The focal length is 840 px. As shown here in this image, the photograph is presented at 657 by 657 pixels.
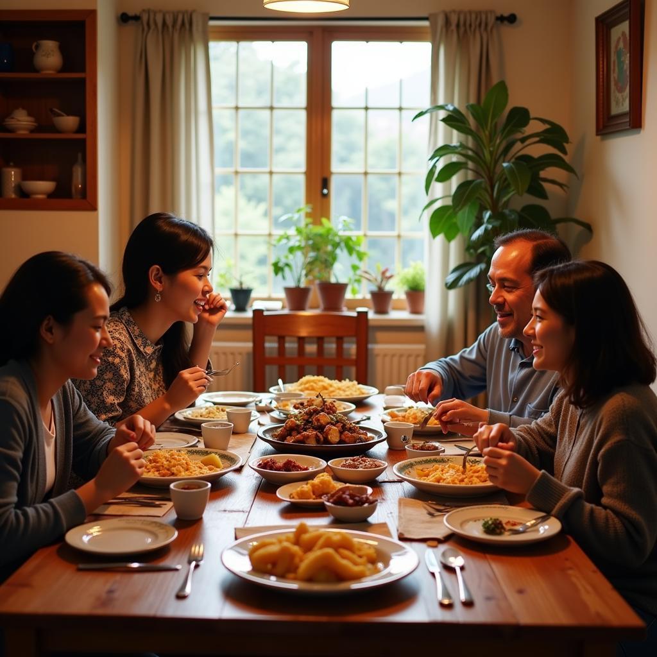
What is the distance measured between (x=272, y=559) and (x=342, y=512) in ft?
0.97

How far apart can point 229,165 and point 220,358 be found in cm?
111

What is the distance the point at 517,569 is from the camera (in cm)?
136

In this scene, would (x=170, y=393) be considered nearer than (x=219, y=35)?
Yes

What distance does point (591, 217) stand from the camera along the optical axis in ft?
13.6

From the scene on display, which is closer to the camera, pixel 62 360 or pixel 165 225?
pixel 62 360

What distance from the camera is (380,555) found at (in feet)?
4.48

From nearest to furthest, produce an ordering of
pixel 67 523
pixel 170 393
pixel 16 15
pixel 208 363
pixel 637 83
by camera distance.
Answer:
pixel 67 523
pixel 170 393
pixel 208 363
pixel 637 83
pixel 16 15

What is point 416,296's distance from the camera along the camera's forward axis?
4629 mm

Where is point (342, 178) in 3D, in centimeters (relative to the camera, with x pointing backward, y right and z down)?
(-474, 8, -85)

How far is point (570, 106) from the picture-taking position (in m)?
4.45

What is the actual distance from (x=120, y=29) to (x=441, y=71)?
1719 millimetres

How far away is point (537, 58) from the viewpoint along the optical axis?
14.6ft

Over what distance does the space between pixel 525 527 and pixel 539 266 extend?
3.52 feet

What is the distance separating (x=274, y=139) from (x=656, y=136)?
2153 mm

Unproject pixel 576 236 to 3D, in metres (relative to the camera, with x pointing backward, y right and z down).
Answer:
(-4.33, 1.28, -0.48)

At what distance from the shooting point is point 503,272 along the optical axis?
2.41 metres

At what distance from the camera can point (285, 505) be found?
1.70 meters

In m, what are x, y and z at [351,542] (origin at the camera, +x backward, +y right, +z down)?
(-1.32, 0.04, 0.34)

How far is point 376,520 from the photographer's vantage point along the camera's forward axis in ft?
5.23

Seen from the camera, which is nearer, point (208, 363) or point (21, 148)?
point (208, 363)

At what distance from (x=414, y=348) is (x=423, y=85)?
1473 mm

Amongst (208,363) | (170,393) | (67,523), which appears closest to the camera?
(67,523)
